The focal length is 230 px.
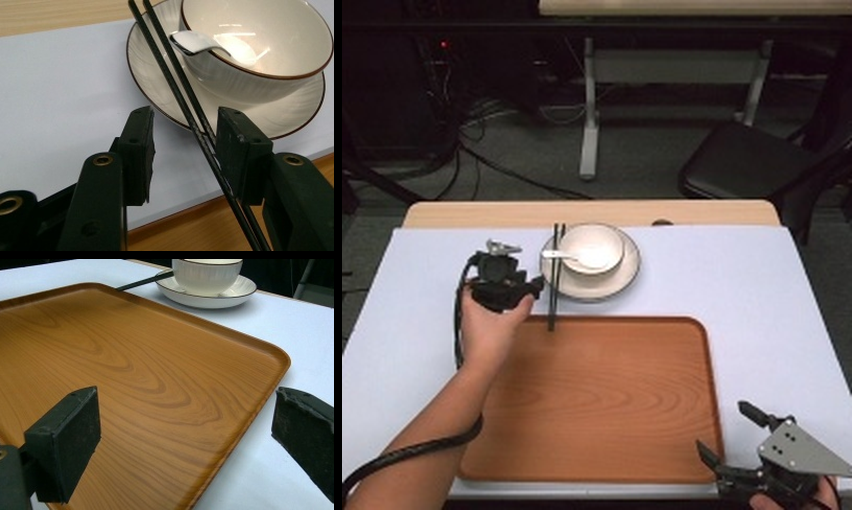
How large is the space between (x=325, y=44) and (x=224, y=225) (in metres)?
0.149

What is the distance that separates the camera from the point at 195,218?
0.153 meters

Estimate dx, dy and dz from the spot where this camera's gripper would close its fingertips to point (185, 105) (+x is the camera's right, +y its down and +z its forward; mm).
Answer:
(1, -17, 53)

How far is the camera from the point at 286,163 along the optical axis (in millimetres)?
72

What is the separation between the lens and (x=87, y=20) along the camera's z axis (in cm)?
26.1

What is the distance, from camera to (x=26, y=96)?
0.196 meters

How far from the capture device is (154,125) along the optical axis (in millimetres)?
195

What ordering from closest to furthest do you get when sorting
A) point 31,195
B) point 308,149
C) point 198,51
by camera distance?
point 31,195
point 198,51
point 308,149

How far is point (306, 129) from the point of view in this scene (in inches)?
8.23

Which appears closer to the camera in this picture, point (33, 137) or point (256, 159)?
point (256, 159)

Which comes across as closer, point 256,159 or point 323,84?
point 256,159

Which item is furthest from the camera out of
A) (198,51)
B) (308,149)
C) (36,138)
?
(308,149)

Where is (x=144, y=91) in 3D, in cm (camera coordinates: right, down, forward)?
(-1.7, -2.6, 17.6)

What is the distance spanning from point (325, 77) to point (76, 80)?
0.263m

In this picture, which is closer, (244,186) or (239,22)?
(244,186)

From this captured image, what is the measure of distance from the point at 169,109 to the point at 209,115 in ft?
0.119

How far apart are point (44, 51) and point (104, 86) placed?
0.074 meters

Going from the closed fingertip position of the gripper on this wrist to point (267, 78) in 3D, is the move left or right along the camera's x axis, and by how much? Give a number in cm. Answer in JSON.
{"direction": "right", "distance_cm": 5.0}

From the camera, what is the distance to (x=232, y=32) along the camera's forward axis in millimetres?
207

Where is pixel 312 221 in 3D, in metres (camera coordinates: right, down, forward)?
(0.033, 0.022, 0.051)

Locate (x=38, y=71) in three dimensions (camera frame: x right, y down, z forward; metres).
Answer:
(-0.119, -0.050, 0.211)

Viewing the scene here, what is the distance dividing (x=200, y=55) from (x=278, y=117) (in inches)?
3.81

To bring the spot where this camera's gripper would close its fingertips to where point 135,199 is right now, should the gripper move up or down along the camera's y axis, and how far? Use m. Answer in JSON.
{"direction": "down", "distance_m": 0.024}

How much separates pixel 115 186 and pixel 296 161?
0.058m

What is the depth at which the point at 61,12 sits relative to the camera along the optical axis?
0.867 feet

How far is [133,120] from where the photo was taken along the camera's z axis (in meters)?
0.094

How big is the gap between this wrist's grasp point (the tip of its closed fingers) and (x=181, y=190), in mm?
75
